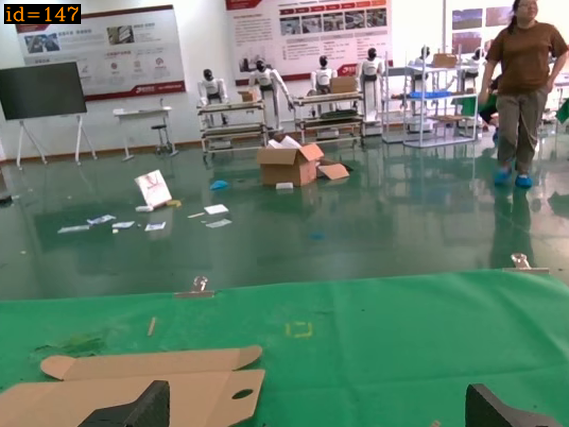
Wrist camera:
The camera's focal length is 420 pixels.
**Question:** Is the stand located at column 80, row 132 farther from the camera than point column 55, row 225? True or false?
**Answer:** True

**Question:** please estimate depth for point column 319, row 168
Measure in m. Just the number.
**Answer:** 4.7

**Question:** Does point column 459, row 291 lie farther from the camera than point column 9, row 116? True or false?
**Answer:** False

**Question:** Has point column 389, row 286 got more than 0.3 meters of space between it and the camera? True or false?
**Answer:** True

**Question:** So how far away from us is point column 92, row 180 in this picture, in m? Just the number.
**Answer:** 5.7

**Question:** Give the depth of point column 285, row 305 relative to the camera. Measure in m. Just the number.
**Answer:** 0.7

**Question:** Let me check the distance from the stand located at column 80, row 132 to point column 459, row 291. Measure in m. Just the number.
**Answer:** 7.2

